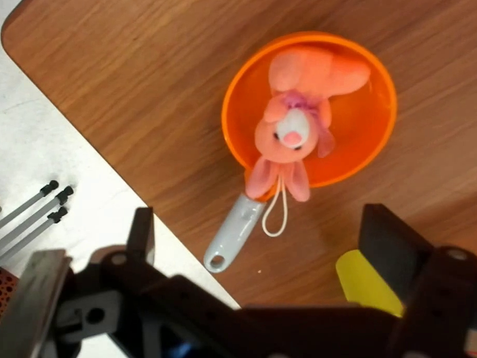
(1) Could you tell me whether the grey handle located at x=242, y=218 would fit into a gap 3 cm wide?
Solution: Yes
